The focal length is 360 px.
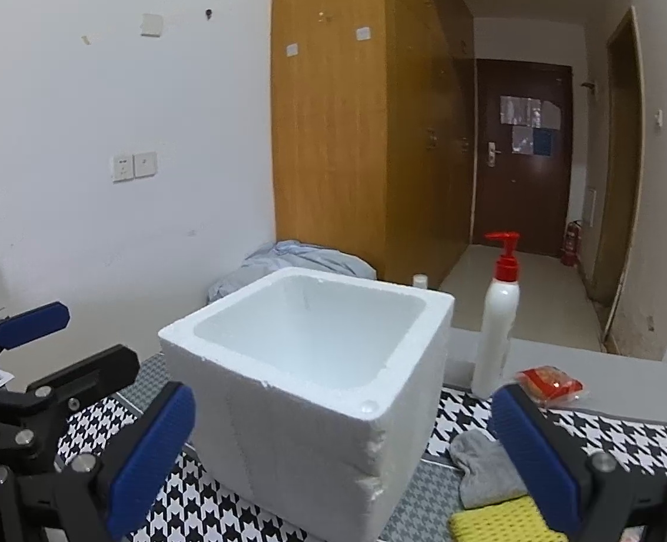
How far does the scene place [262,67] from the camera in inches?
58.44

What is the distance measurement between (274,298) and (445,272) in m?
2.664

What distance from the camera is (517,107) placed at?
3.083m

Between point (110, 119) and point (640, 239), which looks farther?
point (640, 239)

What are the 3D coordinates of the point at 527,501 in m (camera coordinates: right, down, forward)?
(0.166, 0.197, 0.230)

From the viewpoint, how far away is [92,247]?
3.202 ft

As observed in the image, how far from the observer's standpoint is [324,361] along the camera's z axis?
1.239ft

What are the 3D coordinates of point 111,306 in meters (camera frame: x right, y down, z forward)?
(-0.762, 0.117, 1.066)

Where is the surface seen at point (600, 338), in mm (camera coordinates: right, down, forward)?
(1676, 413, 1783)

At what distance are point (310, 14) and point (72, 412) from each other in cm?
174.1

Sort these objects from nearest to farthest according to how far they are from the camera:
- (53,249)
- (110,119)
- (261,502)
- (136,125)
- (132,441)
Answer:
(132,441)
(261,502)
(53,249)
(110,119)
(136,125)

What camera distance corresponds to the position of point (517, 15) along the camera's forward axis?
2651 mm

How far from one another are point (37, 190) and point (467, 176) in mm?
3323

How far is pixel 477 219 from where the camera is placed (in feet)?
12.022

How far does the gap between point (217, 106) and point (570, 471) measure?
5.063ft

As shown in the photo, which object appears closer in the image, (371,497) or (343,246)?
(371,497)

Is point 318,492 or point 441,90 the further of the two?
point 441,90

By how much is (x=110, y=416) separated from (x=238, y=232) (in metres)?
1.270

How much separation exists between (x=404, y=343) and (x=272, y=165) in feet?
5.273

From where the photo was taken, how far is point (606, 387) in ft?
1.216

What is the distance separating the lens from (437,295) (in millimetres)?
302

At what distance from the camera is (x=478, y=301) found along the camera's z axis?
7.895 feet

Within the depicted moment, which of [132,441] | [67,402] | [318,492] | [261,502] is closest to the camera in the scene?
[132,441]
